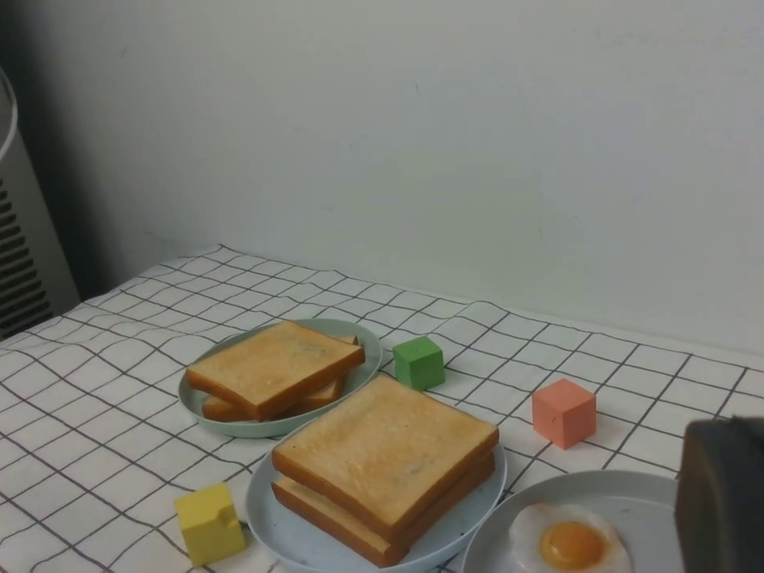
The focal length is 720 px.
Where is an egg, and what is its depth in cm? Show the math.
Pixel: (565, 539)
Edges: (510, 538), (619, 538)
Apparent size = 619 - 510 = 109 px
True size ≈ 6.9 cm
Depth = focal length · true size / apparent size = 720 · 6.9 / 109 = 45.6 cm
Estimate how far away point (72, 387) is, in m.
0.729
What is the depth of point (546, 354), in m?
0.689
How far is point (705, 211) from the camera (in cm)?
62.3
